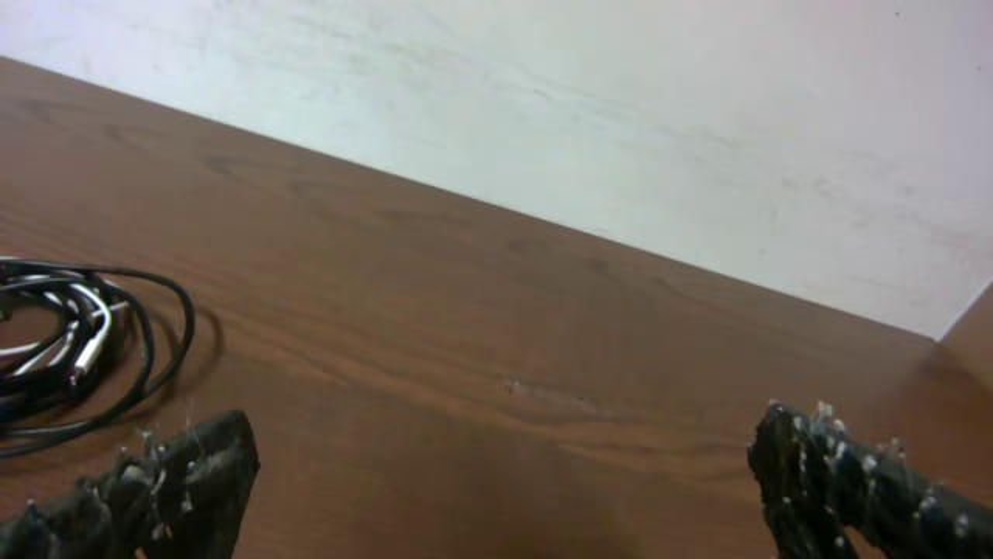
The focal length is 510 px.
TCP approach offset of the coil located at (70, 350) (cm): 15.5
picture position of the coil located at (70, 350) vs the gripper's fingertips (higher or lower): higher
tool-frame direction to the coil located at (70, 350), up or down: down
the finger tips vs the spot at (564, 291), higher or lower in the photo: lower
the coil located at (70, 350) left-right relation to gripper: left
